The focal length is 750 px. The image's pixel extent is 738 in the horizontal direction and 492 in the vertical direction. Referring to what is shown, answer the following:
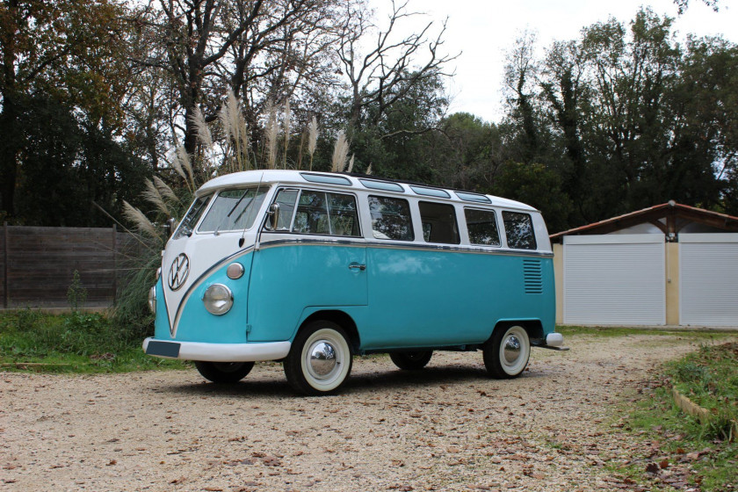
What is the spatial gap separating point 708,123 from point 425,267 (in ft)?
112

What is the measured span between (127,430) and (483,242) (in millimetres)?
5715

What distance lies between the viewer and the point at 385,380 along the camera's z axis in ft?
33.6

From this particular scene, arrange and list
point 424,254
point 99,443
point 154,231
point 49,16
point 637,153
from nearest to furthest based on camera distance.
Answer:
point 99,443, point 424,254, point 154,231, point 49,16, point 637,153

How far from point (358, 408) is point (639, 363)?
22.6 ft

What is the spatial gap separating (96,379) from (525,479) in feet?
22.4

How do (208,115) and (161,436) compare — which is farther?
(208,115)

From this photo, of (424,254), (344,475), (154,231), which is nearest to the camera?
(344,475)

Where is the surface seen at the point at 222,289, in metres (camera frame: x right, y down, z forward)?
(-1.52, 0.45, 7.80)

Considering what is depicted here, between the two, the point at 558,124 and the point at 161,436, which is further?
the point at 558,124

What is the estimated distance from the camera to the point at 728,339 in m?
17.7

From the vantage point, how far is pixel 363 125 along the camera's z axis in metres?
32.6

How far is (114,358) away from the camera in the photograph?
1142cm

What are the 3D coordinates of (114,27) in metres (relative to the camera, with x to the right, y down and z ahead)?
(-8.43, -7.23, 24.92)

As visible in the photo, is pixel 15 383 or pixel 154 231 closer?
pixel 15 383

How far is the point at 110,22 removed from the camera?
24812 millimetres

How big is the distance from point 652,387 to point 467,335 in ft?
7.79

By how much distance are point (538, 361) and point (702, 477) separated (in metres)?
8.63

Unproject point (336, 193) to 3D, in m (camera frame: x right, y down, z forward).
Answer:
(-0.37, -0.60, 8.69)

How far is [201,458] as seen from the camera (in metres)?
5.46

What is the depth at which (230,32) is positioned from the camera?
2541 centimetres

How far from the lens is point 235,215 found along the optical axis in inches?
329

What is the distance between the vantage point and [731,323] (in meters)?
23.1
